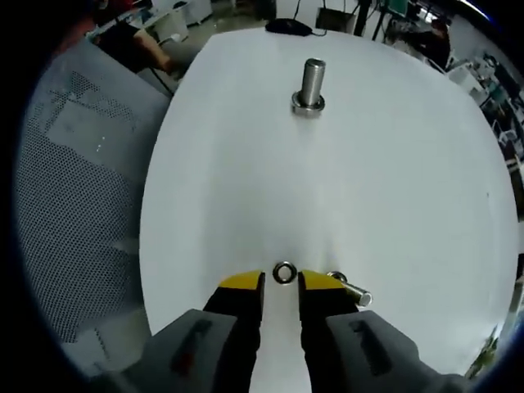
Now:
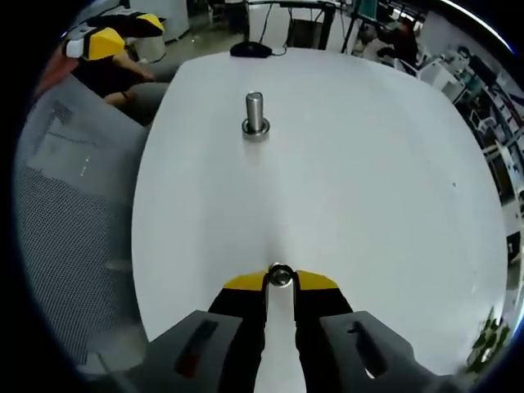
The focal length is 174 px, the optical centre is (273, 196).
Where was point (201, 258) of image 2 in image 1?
[233, 255]
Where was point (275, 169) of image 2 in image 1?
[330, 153]
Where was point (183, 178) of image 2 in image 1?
[214, 152]
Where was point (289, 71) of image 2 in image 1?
[332, 52]
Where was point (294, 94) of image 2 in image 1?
[342, 75]
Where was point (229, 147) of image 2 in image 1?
[274, 121]
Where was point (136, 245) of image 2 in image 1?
[146, 232]
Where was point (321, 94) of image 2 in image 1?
[369, 80]
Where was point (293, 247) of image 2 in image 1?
[348, 248]
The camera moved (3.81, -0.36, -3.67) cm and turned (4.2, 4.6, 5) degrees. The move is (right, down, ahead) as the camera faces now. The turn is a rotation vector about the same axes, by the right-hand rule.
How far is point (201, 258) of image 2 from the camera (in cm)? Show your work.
Same point in image 1: (233, 255)
Lens distortion: too large to triangulate
Depth by eye ≈ 16.7 cm
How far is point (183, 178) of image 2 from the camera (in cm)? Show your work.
Same point in image 1: (214, 152)
Lens distortion: too large to triangulate
Depth by eye ≈ 20.1 cm
